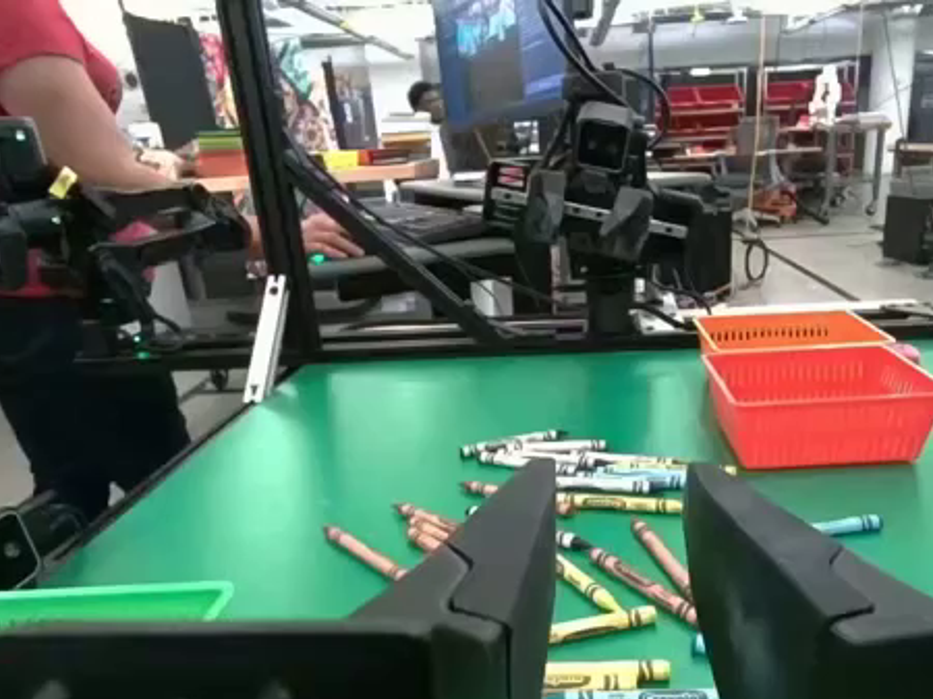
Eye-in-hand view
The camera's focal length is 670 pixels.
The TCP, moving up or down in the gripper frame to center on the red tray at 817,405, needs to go 5.6 in down.
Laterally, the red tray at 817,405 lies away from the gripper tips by 7.4 in right.
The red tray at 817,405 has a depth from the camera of 19.9 in.
